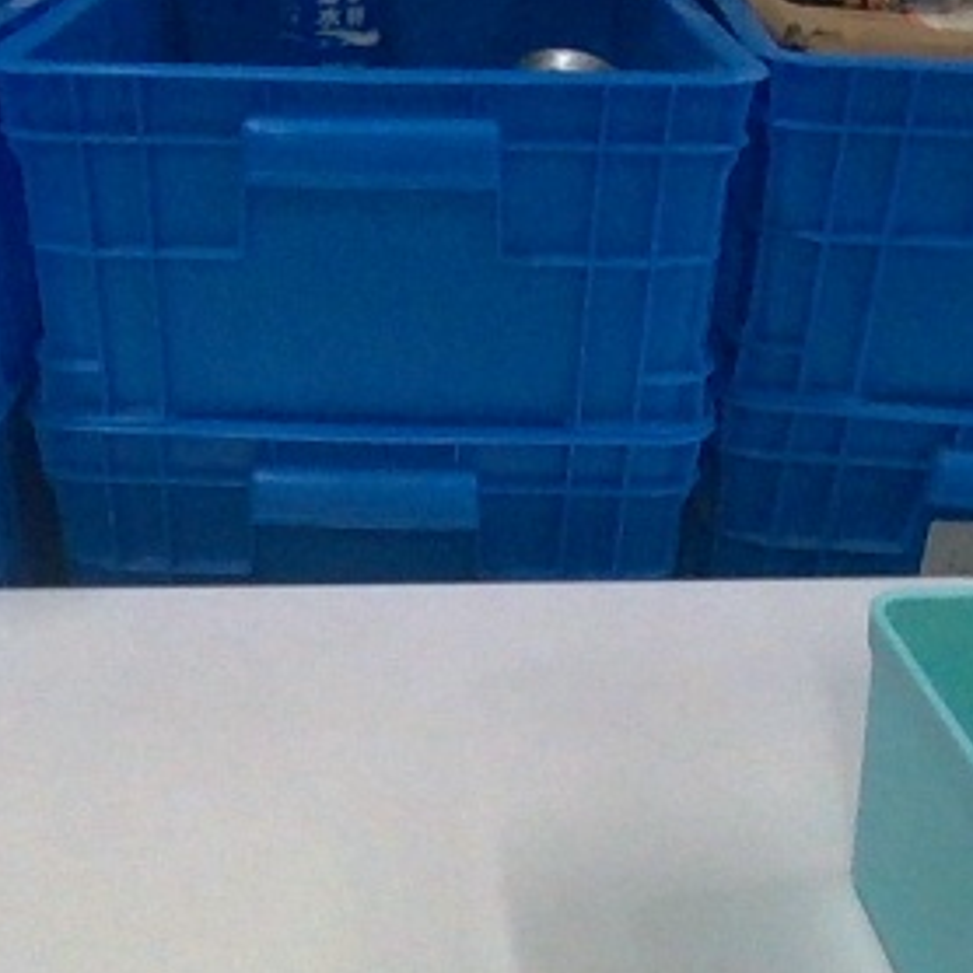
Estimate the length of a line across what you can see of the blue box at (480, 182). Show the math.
Actual size ~ 28.9 cm
Edges: (26, 182), (726, 182)
Size in the image = 726 - 26 = 700 px
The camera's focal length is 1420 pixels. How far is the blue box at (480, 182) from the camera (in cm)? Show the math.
Distance = focal length * actual size / size in the image = 1420 * 28.9 / 700 = 58.6 cm
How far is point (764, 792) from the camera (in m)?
0.498
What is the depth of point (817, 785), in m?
0.499
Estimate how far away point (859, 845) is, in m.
0.441
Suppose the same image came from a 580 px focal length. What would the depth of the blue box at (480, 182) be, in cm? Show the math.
Distance = focal length * actual size / size in the image = 580 * 28.9 / 700 = 23.9 cm
